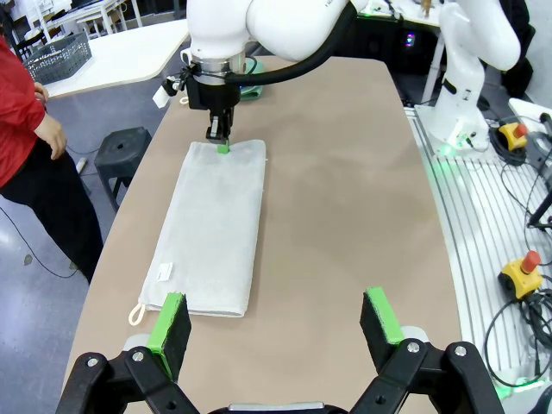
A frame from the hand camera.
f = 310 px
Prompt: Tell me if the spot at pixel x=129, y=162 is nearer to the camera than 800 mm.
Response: No

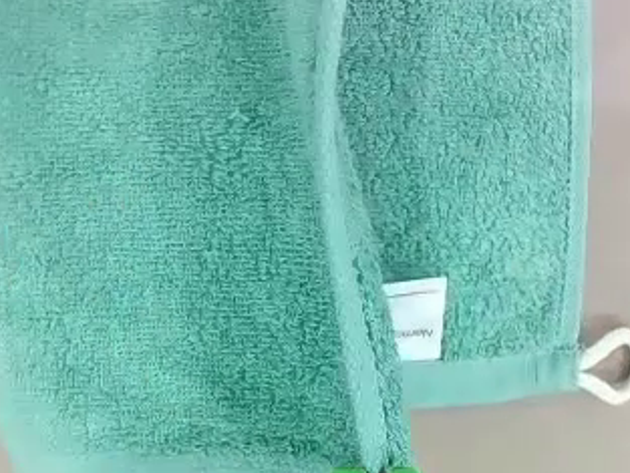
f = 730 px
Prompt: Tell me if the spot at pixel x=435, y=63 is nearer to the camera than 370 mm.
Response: Yes

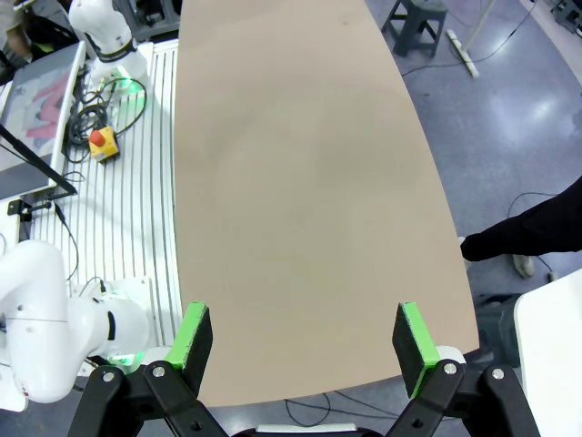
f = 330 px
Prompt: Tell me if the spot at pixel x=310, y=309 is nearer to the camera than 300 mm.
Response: No

